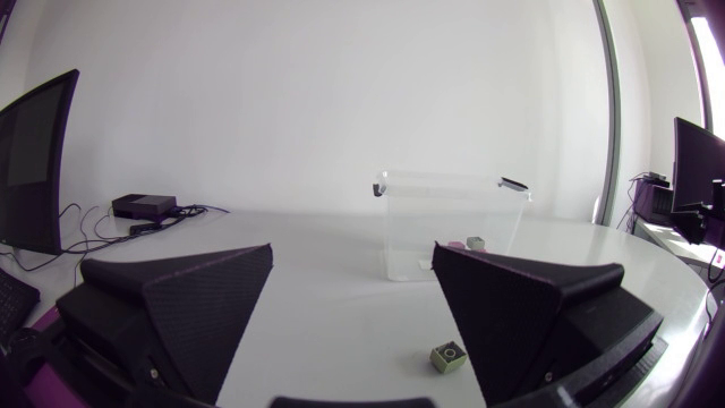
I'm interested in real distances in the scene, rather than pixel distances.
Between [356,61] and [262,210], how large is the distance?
559mm

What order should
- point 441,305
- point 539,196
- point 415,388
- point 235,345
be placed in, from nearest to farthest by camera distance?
point 235,345 < point 415,388 < point 441,305 < point 539,196

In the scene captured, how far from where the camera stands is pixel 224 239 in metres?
0.572

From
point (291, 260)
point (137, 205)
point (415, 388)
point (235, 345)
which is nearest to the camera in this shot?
point (235, 345)

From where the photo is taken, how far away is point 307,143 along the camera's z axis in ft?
2.526

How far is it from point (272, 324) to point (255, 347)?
0.165 ft

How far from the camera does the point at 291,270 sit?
465 millimetres

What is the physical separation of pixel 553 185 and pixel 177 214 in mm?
1451

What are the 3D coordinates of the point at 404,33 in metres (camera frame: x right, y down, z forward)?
(0.173, -0.493, 0.720)

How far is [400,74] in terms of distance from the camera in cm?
74.7

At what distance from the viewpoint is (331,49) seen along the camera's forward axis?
0.717m

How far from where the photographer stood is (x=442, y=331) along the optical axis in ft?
0.988

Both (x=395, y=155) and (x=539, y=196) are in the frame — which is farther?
(x=539, y=196)

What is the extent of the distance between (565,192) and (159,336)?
1335 mm

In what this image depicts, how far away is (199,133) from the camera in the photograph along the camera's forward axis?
73.4 cm

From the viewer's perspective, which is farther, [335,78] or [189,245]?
[335,78]

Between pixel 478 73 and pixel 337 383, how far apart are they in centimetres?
93.5

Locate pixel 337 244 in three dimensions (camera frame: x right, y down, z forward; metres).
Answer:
(-0.035, 0.141, 0.596)

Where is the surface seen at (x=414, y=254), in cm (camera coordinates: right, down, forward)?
(10.7, 11.9, 42.1)

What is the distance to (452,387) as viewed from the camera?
0.202 metres

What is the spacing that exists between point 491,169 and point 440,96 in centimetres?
32.1

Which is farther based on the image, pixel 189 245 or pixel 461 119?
pixel 461 119

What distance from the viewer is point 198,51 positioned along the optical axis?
677 mm
